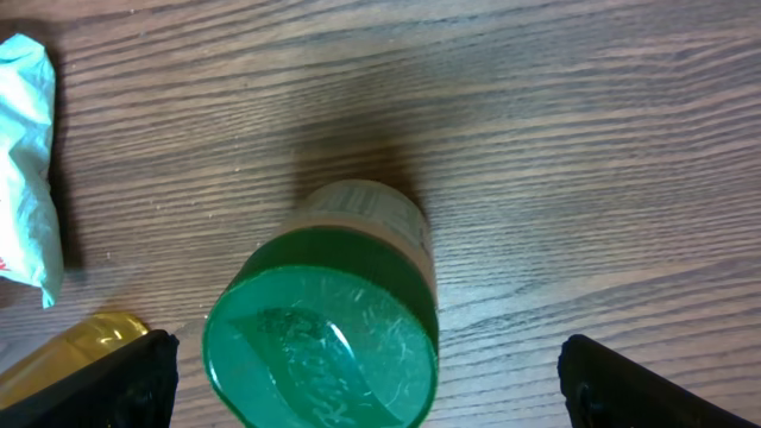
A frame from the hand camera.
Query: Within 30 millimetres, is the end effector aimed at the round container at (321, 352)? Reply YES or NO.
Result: YES.
